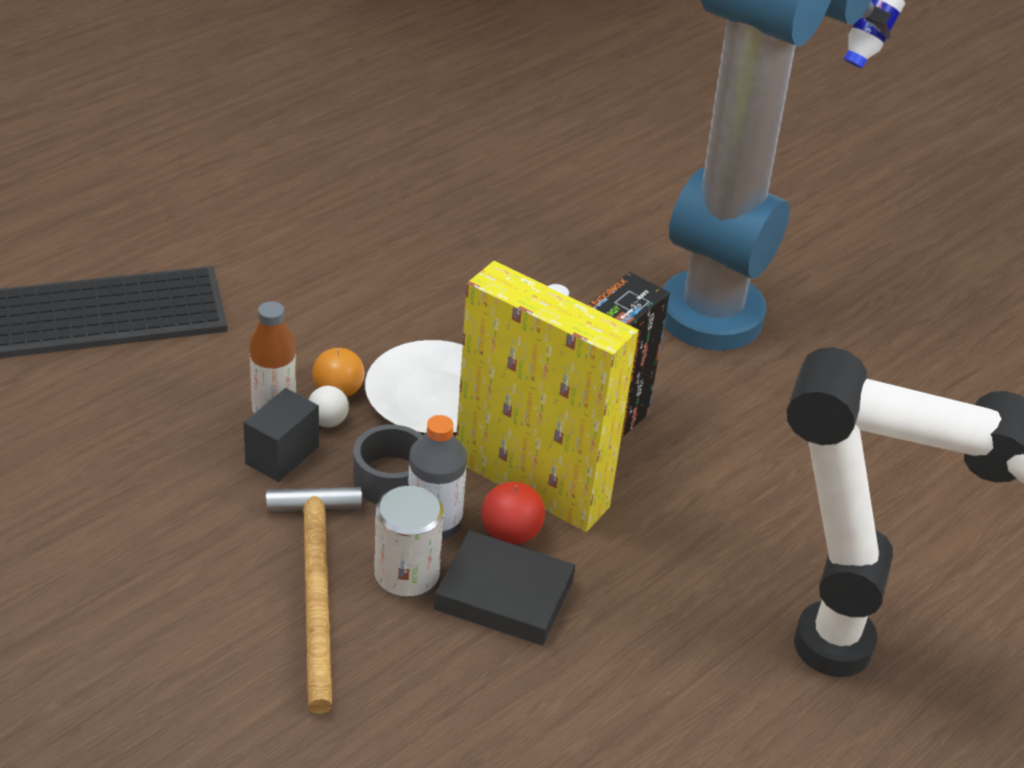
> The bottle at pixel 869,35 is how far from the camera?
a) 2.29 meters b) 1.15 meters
a)
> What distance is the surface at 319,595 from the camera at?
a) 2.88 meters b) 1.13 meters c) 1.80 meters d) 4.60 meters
c)
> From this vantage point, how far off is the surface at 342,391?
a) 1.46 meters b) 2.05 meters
b)
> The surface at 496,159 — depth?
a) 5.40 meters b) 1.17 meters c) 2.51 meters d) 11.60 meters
c)
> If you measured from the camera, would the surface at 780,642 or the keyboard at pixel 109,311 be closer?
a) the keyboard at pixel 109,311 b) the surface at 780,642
b)
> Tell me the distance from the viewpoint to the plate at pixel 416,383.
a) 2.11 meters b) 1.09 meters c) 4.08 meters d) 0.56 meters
a)
